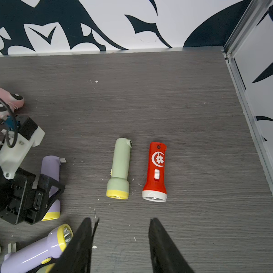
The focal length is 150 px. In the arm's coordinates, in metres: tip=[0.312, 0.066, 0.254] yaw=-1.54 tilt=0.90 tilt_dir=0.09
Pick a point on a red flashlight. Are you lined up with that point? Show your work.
Red flashlight: pixel (154, 171)
Spot straight below the gripper: (132, 217)
Gap right in the picture ≈ 0.046 m
Gap up in the picture ≈ 0.078 m
Picture right, in the arm's axes = (cos(yaw), sin(yaw)) = (cos(-1.54), sin(-1.54)) = (0.031, -1.000)
Picture up, in the arm's axes = (-sin(yaw), cos(yaw)) = (1.000, 0.031)
Move = gap right × picture right + gap up × picture up = 0.046 × (0.031, -1.000) + 0.078 × (1.000, 0.031) = (0.079, -0.044) m
Target = tip + move = (0.312, 0.066) + (0.079, -0.044) = (0.391, 0.022) m
Distance to move = √(0.079² + (-0.044)²) = 0.090 m
Lined up (within 0.02 m)? 0.090 ≥ 0.02, so no
